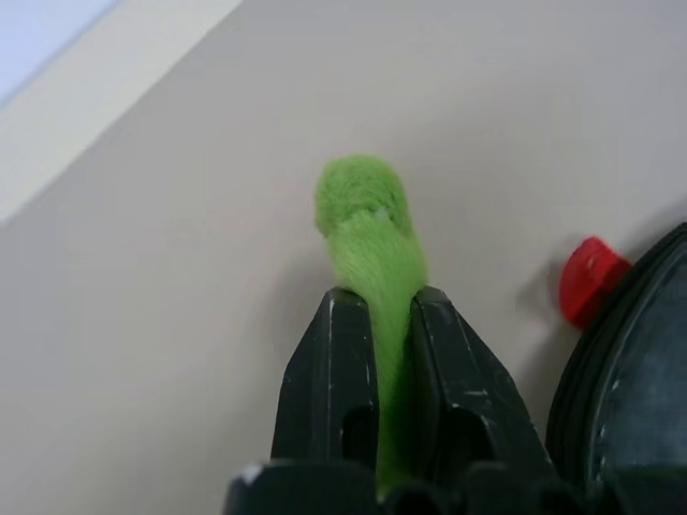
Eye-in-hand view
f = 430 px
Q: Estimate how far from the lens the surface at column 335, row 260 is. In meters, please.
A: 0.091 meters
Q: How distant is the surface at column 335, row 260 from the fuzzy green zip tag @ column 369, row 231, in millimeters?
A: 10 millimeters
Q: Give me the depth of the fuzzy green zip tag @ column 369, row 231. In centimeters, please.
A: 9.2 centimeters
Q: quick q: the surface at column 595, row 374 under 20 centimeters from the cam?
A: yes
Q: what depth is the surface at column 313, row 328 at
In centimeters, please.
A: 7.7 centimeters
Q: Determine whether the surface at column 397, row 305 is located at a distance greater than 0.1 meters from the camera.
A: no
